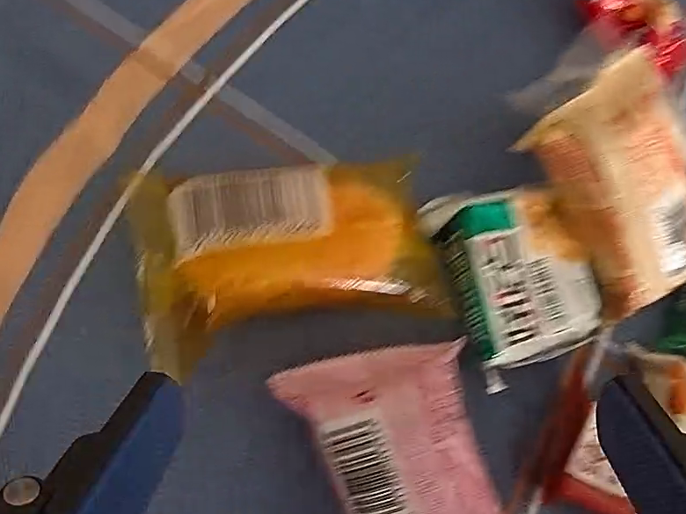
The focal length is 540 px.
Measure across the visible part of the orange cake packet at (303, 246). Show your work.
Actual size ≈ 9.4 cm
Edges: (139, 286), (415, 219)
Size in the image = sqrt((415 - 139)^2 + (286 - 219)^2) = 284 px
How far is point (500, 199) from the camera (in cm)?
19.9
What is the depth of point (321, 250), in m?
0.164
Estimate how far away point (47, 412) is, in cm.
16.4
